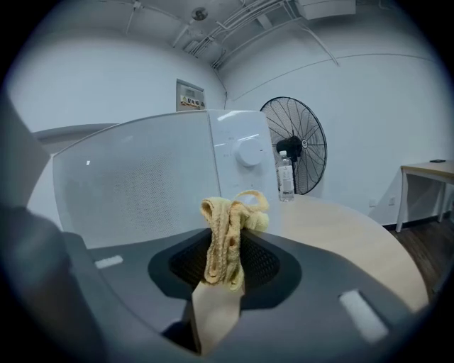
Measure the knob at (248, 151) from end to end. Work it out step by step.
Actual span ≈ 3.7 cm
Opposite edges: (246, 139), (251, 166)
Apparent span = sqrt((251 - 246)^2 + (166 - 139)^2) = 27 px
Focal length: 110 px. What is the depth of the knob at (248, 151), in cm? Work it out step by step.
Distance from the camera = focal length * actual span / apparent span = 110 * 3.7 / 27 = 15.1 cm
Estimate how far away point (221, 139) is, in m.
0.139
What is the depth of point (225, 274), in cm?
7.9
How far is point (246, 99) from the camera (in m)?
1.435
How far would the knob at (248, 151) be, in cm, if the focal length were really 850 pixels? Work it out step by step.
Distance from the camera = focal length * actual span / apparent span = 850 * 3.7 / 27 = 116.5 cm
